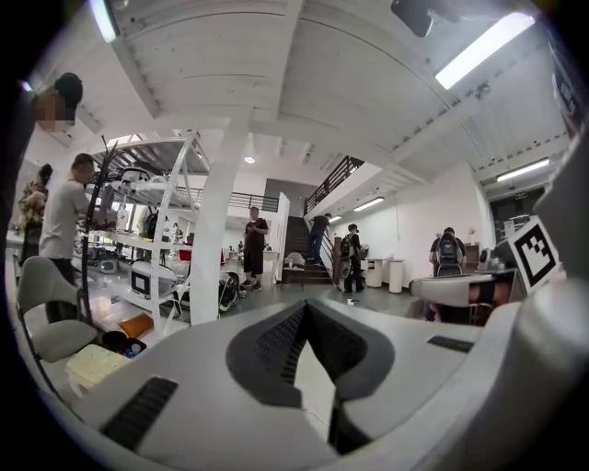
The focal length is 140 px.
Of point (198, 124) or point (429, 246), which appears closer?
point (198, 124)

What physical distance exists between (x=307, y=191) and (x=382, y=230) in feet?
15.10

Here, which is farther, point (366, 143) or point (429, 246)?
point (429, 246)

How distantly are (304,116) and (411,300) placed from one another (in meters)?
3.37

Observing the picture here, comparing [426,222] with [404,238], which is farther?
[404,238]

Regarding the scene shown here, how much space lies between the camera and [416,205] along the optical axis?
2.46 m

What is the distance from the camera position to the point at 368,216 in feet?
13.10

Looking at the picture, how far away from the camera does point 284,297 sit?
208.6 centimetres

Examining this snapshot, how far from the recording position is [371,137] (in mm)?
1646

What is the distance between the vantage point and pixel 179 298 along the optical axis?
86.1cm

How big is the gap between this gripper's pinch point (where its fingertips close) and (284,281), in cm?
298.3

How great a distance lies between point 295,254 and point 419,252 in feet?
8.56

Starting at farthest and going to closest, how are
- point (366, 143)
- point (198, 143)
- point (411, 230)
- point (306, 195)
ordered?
point (306, 195)
point (411, 230)
point (366, 143)
point (198, 143)

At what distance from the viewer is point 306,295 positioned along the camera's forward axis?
7.506 ft

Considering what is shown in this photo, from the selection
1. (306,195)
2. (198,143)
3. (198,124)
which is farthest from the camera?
(306,195)

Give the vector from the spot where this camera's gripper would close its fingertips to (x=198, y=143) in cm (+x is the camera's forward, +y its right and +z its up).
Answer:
(75.2, -84.1, 78.2)

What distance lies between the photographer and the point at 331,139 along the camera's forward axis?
63.42 inches

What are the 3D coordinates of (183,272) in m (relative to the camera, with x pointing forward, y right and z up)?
(2.680, -2.801, -0.963)

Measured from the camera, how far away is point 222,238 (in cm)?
128.9

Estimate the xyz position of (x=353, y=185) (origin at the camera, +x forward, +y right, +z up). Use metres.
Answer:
(3.013, 1.218, 1.092)

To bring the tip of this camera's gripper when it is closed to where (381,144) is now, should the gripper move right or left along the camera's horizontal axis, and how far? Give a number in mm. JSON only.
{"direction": "right", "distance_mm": 1217}

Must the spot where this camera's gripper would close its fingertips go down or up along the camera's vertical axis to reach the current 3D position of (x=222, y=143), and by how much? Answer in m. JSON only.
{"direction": "up", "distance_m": 0.984}

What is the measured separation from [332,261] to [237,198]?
495.4 cm

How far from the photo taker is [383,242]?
336.6 cm

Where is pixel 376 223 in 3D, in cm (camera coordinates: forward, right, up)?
(365.7, 214.4, 26.9)

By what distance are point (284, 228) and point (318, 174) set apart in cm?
509.1

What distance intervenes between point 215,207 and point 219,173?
0.34 meters
